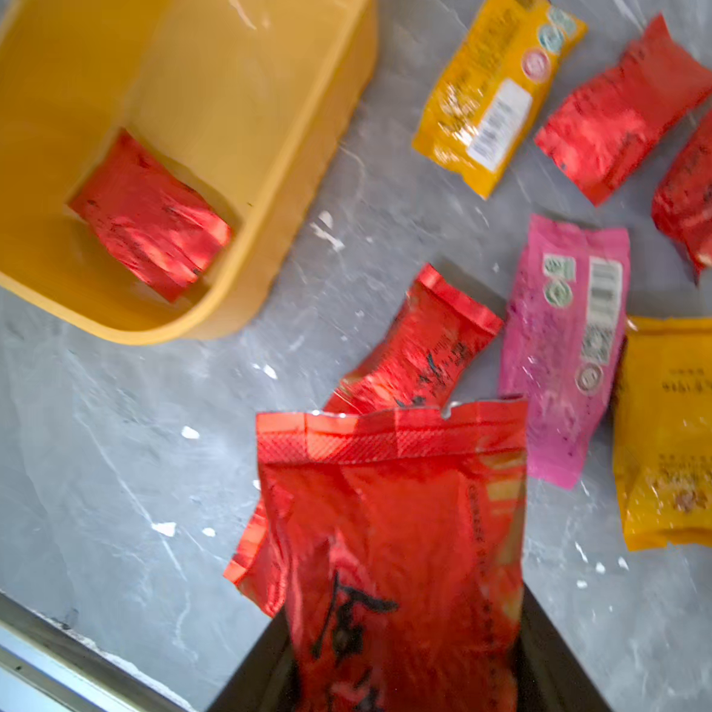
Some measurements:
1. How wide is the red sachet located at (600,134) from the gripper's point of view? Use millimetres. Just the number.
49
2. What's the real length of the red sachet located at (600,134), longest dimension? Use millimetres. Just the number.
95
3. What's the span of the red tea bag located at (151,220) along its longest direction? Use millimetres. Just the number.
84
